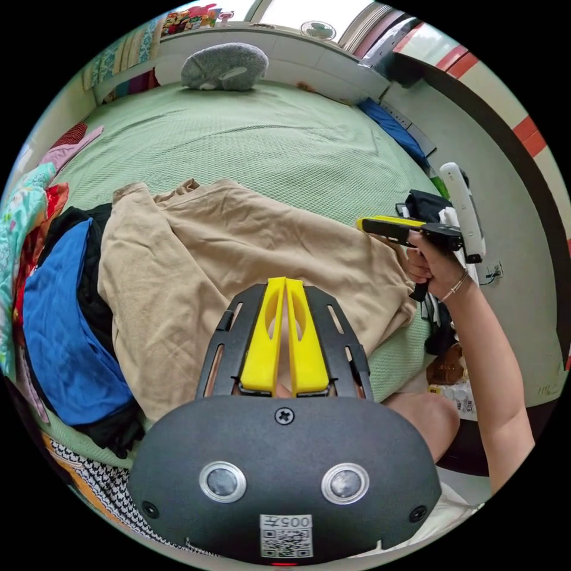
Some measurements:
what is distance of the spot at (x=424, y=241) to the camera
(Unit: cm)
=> Roughly 16.6cm.
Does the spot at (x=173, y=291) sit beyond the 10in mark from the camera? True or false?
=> False
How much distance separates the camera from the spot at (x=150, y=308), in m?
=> 0.154m, roughly.
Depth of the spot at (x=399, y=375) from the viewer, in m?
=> 0.276m from the camera.
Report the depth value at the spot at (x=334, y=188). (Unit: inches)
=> About 12.9in from the camera.
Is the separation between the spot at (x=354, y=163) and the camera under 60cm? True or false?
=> True
